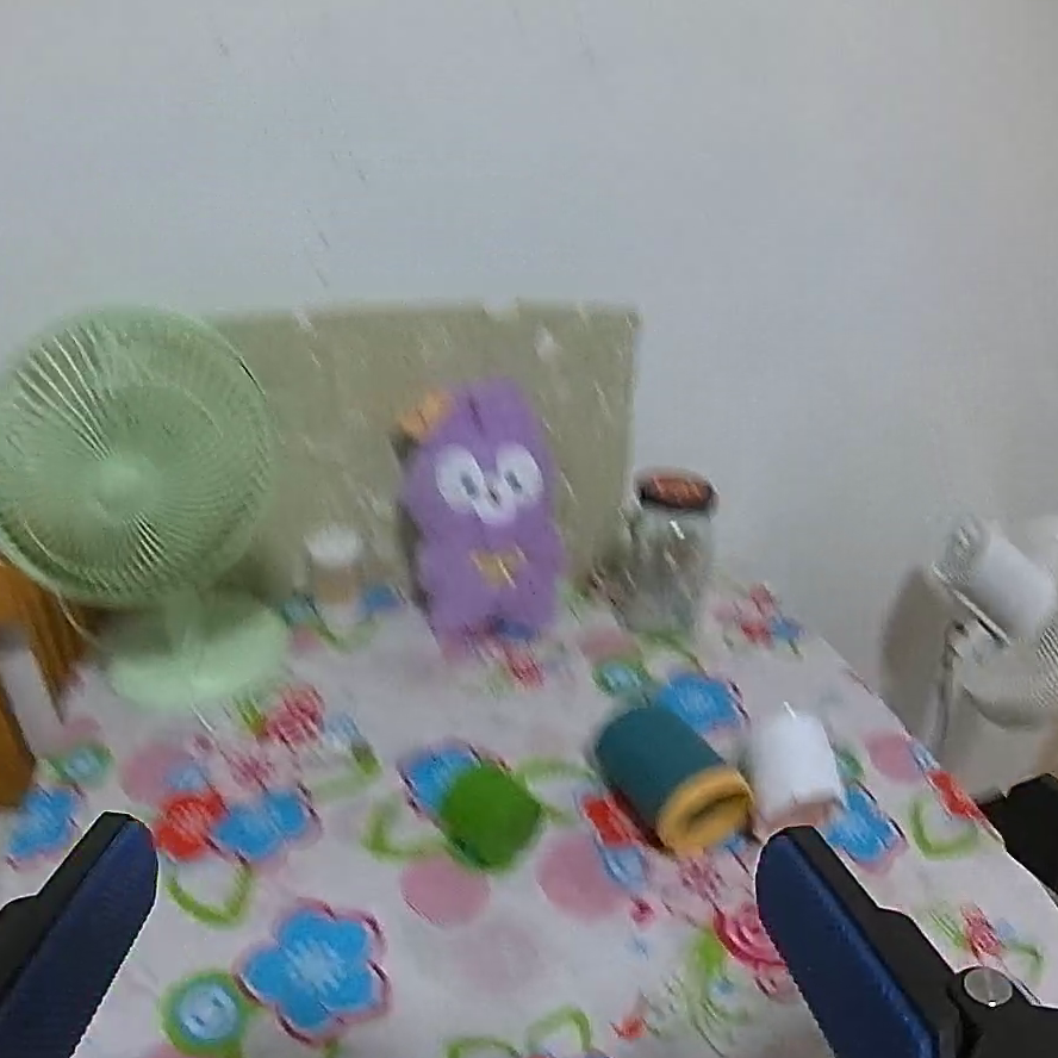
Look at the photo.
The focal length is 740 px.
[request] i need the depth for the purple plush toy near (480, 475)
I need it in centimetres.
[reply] 63.7 centimetres
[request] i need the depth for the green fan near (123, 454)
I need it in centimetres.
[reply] 43.3 centimetres
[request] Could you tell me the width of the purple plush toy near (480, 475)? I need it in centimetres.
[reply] 12.5 centimetres
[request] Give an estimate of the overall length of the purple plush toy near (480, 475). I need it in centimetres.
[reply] 22.3 centimetres
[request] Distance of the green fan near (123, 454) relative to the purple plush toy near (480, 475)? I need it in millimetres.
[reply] 314 millimetres
